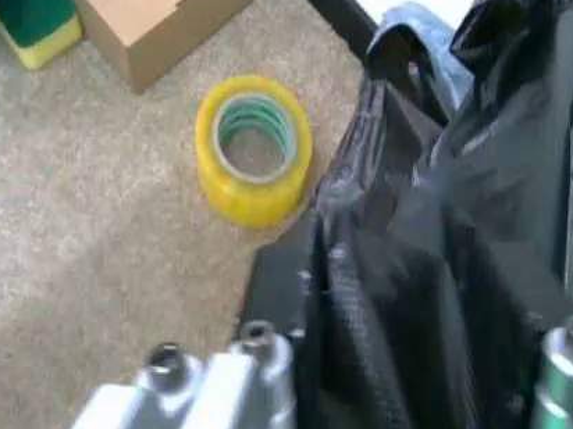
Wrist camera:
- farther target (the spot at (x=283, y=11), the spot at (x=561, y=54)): spot at (x=283, y=11)
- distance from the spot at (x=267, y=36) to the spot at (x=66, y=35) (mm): 224
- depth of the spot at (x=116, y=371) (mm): 418
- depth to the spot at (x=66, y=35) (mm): 523
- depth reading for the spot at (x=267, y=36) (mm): 584
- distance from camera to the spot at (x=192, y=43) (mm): 556
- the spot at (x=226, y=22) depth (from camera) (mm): 581
